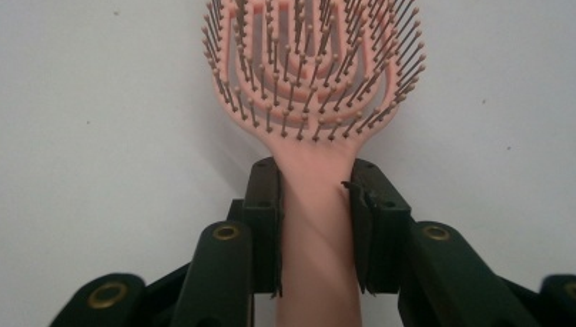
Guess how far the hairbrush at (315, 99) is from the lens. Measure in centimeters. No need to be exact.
Looks like 9 cm.
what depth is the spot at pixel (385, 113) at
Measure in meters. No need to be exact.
Close to 0.09 m.
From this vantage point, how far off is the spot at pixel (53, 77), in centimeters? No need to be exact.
Estimated at 13 cm.
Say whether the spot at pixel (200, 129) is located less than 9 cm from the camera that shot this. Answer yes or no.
no
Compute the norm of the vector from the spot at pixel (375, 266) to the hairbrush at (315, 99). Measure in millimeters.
50 mm
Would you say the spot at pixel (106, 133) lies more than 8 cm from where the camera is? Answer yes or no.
yes
